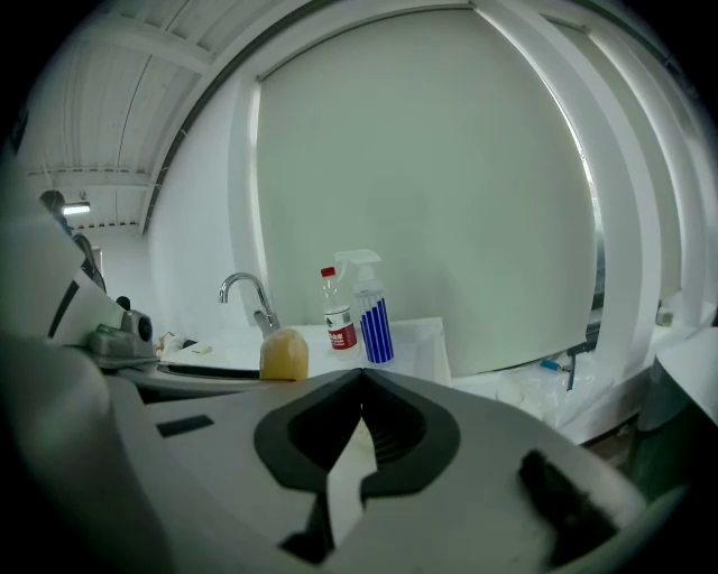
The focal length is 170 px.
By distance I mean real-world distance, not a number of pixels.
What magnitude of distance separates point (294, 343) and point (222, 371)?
0.073 m

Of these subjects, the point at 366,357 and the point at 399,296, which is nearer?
the point at 366,357

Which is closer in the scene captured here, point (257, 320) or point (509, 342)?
point (257, 320)

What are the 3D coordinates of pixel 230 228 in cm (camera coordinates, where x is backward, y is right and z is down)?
(-64.8, -61.1, -26.4)

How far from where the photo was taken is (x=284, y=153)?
2.258 ft

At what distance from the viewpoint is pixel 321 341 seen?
487 millimetres

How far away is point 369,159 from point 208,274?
1.008m

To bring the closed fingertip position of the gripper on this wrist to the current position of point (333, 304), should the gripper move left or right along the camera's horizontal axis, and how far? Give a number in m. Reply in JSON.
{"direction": "left", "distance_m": 0.057}

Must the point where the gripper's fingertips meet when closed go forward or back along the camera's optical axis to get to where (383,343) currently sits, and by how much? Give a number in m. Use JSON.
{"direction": "forward", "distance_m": 0.219}

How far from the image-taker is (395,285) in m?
0.633

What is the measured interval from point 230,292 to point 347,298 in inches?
26.69

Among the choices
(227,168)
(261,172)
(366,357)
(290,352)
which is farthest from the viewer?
(261,172)

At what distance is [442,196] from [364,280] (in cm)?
46.7

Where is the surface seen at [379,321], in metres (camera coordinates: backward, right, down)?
(-0.319, 0.033, 0.070)

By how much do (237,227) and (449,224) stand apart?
0.919 m

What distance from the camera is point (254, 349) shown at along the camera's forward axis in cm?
52.3

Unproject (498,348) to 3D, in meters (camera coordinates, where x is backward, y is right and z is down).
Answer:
(-0.551, 0.547, 0.255)

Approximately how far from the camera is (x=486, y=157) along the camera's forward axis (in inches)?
17.78

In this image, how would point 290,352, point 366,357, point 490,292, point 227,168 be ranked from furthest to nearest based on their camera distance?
1. point 227,168
2. point 490,292
3. point 366,357
4. point 290,352

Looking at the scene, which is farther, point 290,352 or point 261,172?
point 261,172

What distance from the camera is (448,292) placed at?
1.906 ft

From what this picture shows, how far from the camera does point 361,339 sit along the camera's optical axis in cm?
41.2

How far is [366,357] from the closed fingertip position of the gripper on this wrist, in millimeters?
293

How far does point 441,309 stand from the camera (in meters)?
0.597

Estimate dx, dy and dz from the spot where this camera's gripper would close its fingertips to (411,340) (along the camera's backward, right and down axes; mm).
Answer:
(-292, 127, 84)

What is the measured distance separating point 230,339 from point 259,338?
193 mm

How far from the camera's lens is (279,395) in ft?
0.209
